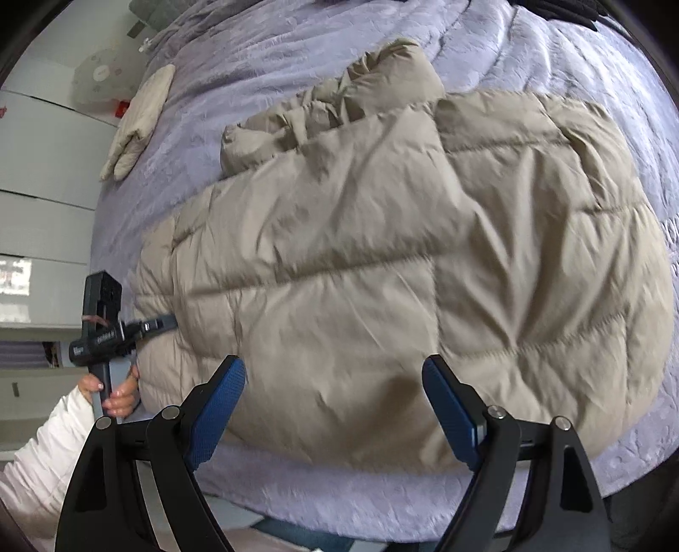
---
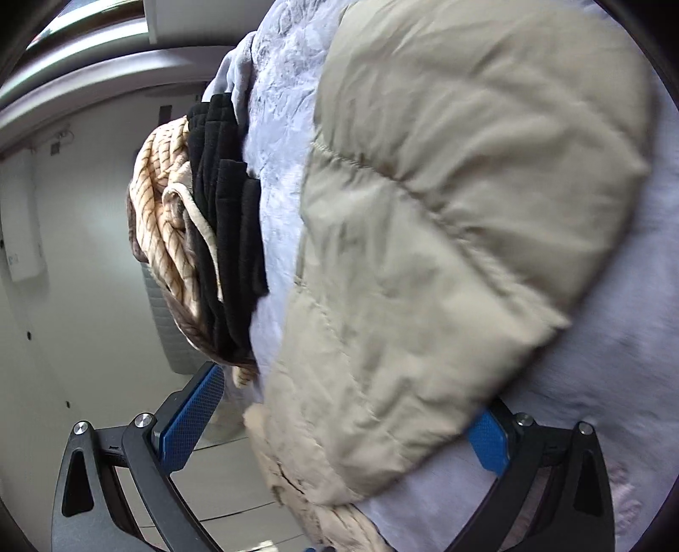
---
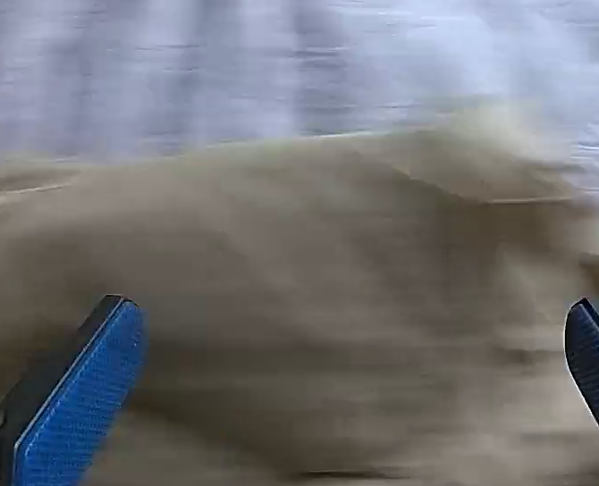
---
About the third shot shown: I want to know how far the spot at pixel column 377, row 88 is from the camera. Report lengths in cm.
29.9 centimeters
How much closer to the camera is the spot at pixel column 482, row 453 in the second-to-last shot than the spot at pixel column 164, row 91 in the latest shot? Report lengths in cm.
21.4 centimeters
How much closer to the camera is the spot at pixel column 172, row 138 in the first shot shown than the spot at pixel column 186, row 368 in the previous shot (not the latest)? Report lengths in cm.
122.0 centimeters
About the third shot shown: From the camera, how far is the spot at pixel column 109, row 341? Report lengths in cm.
10.4 centimeters
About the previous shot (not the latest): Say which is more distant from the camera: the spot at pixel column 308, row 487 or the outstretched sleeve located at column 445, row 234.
The spot at pixel column 308, row 487
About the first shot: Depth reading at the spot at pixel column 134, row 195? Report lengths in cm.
49.7 centimeters
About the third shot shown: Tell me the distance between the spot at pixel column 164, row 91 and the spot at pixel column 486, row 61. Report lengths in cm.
19.8 centimeters
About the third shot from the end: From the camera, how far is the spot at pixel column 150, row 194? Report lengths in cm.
44.5 centimeters
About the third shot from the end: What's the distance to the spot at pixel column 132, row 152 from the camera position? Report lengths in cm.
50.9 centimeters
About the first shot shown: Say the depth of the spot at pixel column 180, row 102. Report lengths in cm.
46.2 centimeters
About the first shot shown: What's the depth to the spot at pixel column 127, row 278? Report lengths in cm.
47.0 centimeters
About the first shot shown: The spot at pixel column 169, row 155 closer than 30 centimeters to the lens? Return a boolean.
False
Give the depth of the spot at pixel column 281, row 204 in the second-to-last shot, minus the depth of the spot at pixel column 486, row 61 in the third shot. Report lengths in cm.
-7.9 centimeters
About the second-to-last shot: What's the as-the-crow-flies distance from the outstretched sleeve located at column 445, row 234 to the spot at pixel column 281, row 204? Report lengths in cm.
19.2 centimeters
